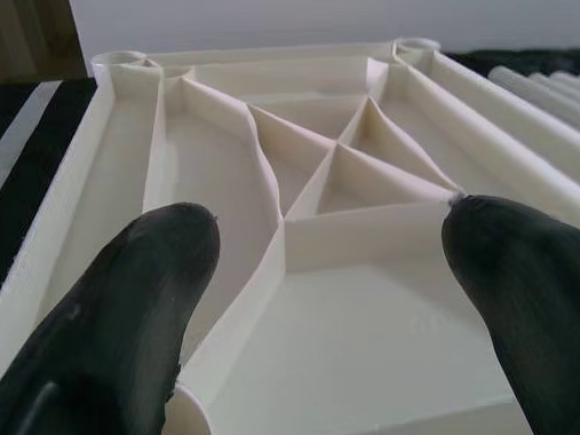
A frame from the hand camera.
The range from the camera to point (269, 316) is 18.3 centimetres.
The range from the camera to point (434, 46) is 44.9 centimetres.
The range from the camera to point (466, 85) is 37.1 centimetres.
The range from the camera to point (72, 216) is 24.0 centimetres.
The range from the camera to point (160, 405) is 7.4 centimetres.
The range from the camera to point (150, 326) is 6.7 centimetres.
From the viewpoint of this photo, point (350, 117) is 34.2 centimetres away.
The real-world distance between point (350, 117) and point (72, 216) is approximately 20.3 centimetres.
